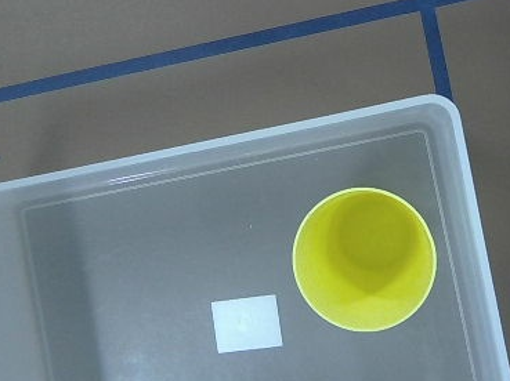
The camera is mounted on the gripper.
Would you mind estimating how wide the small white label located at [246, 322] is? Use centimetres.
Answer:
4.4
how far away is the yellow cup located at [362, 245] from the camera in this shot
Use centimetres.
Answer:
42.0
